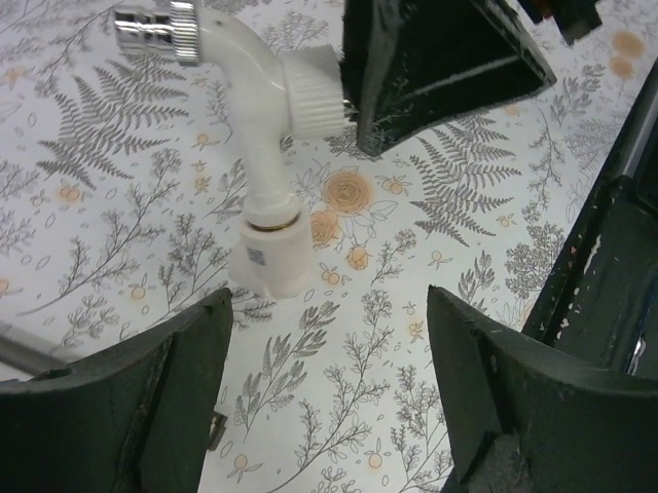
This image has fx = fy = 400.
**If a scanner swept across the photo starting from its left edge, which would it reach first, the shiny silver cap @ [145, 31] or the faucet @ [286, 95]?**
The shiny silver cap

**In standard pixel coordinates, does the shiny silver cap @ [145, 31] have a smaller x-coordinate than the faucet @ [286, 95]?**
Yes

